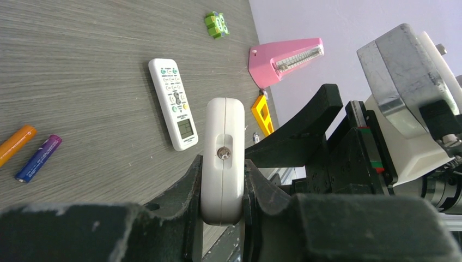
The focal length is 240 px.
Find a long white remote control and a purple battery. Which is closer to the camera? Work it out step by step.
Long white remote control: pixel (162, 66), depth ≈ 32.6 cm
Purple battery: pixel (42, 155), depth ≈ 19.4 cm
Compare the depths: 19.4 < 32.6
Closer: purple battery
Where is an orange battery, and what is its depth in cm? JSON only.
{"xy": [23, 136], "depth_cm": 18.5}
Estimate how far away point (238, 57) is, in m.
0.62
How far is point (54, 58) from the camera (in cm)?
22.5
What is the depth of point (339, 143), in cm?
16.6
